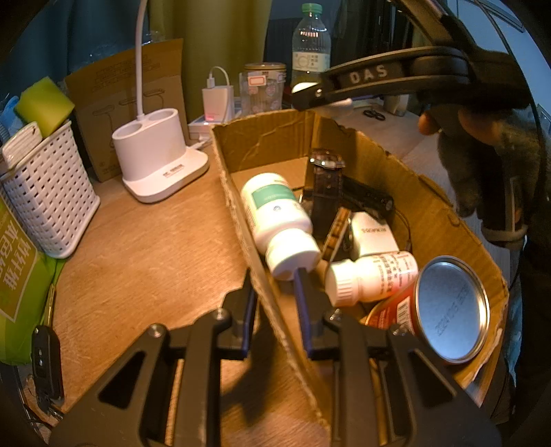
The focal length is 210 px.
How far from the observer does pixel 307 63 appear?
0.846 ft

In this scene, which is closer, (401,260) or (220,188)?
(401,260)

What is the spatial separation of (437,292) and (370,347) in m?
0.042

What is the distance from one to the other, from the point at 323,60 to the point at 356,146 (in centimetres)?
19.6

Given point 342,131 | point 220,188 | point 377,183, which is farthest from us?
point 220,188

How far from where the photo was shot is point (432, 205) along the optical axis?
0.388ft

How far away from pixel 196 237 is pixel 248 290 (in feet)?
0.328

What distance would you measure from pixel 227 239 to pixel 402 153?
326 mm

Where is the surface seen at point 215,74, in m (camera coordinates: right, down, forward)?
(-0.116, -0.294, 0.333)

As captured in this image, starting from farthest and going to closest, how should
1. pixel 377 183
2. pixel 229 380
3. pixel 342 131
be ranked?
pixel 342 131 → pixel 377 183 → pixel 229 380

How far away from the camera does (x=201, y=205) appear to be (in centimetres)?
20.3

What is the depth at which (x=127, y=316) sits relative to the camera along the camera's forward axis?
12.0cm

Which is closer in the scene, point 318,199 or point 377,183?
point 318,199

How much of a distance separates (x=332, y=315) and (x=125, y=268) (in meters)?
0.168

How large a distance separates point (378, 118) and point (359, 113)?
4.8cm

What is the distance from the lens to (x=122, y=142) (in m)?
0.177

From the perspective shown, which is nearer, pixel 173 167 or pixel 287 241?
pixel 287 241

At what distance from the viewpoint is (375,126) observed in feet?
1.265

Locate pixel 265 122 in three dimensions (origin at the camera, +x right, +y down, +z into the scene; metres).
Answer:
(-0.009, -0.108, 0.210)

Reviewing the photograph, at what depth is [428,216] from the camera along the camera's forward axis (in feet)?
0.402

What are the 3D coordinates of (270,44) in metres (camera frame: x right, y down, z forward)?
(-0.008, -0.505, 0.444)

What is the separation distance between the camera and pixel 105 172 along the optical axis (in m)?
0.228

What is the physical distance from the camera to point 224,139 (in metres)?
0.206
